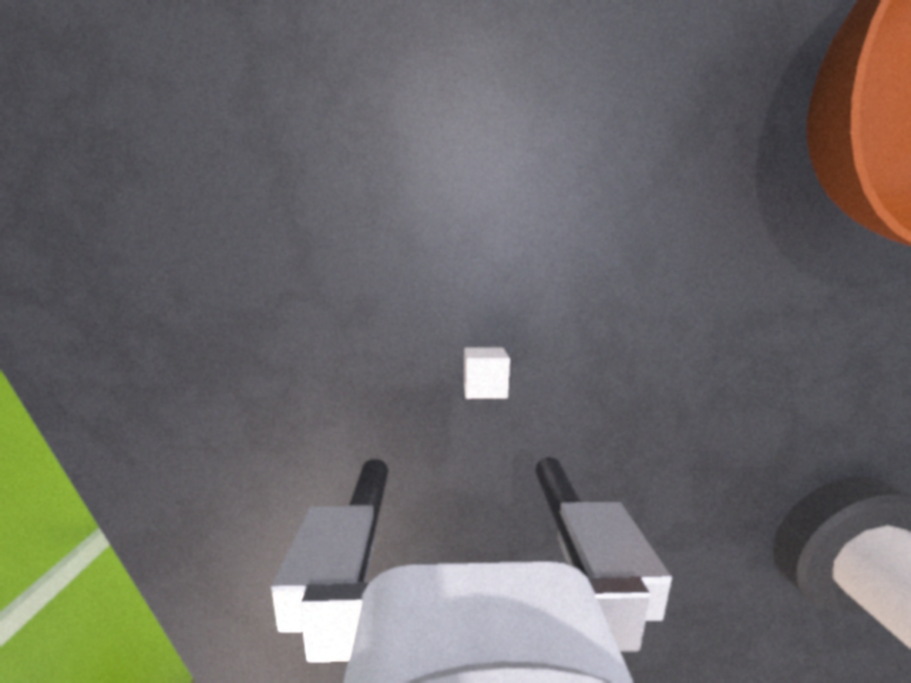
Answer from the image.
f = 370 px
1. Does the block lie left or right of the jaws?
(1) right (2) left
(1) right
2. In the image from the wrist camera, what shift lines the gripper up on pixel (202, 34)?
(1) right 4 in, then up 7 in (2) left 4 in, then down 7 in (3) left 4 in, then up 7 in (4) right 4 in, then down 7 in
(3) left 4 in, then up 7 in
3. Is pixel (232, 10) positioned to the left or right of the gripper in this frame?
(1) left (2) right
(1) left
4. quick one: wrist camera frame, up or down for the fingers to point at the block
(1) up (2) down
(1) up
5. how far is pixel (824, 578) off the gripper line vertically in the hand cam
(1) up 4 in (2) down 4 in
(2) down 4 in
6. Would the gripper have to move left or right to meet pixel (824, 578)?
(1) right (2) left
(1) right
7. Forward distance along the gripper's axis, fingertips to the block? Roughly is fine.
1 in
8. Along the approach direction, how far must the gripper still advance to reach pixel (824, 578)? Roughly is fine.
1 in
